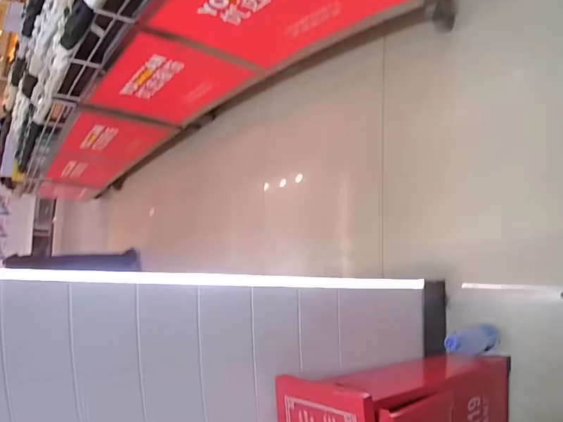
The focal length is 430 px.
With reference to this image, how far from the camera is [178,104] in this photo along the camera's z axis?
197.1cm

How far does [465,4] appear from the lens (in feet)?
3.862

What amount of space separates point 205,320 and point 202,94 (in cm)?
144.4

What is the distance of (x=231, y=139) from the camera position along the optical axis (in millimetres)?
2038

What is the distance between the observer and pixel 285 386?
665 millimetres

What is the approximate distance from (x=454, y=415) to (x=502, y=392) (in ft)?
0.834

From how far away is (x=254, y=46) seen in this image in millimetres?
1482

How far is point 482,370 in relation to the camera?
828 millimetres

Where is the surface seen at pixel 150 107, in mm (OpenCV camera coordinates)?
(-661, -505, 2005)

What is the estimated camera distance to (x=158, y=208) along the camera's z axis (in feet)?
8.733

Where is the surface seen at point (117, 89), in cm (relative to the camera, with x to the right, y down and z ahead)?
(-76.7, -54.9, 179.8)

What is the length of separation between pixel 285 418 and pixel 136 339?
281 mm

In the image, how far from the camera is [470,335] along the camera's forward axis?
88.0 centimetres

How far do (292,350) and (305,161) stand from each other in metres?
0.952

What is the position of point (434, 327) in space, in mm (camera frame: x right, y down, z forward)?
(379, 292, 1005)

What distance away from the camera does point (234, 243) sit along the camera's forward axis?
194.6 cm
